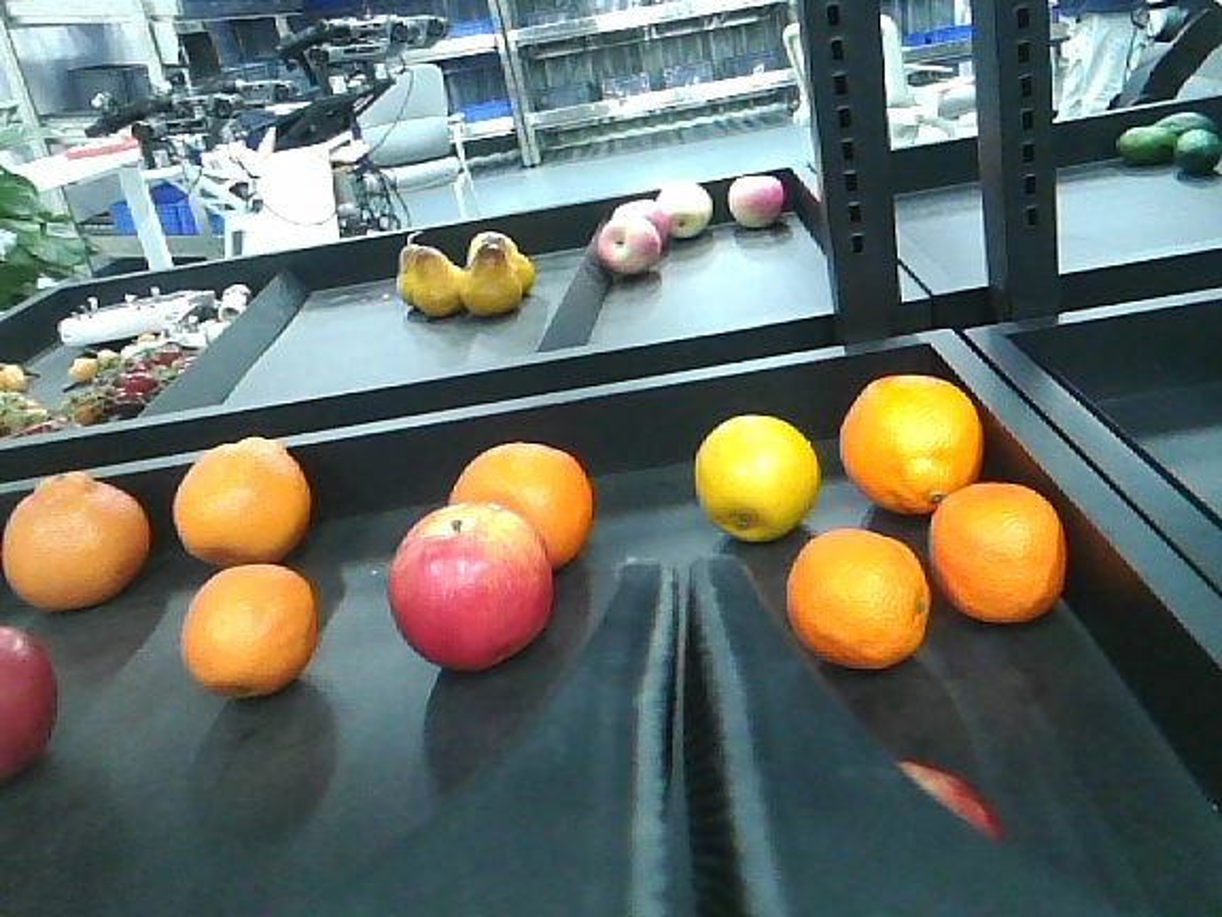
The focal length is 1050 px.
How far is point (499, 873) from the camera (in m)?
0.063
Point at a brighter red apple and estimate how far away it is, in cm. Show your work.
Location: (469, 589)
Opposite edges: (470, 504), (470, 669)
Size in the image = 669 − 504 = 165 px
Actual size ≈ 9.6 cm
Distance = focal length × actual size ÷ size in the image = 1050 × 9.6 ÷ 165 = 61.1 cm
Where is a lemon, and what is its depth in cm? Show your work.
Location: (756, 470)
Opposite edges: (711, 431), (801, 522)
Size in the image = √((801 − 711)² + (522 − 431)²) = 128 px
Actual size ≈ 8.5 cm
Distance = focal length × actual size ÷ size in the image = 1050 × 8.5 ÷ 128 = 69.7 cm
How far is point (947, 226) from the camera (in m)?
1.384
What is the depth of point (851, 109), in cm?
79.9
